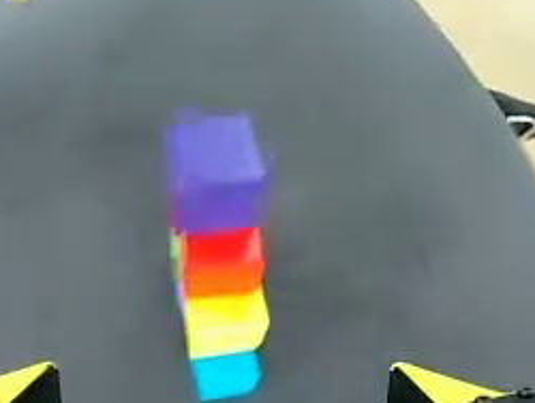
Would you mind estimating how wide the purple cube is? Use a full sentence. Side to side, the width of the purple cube is about 32 millimetres.
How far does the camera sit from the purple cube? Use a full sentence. In camera coordinates, the purple cube has a depth of 146 millimetres.
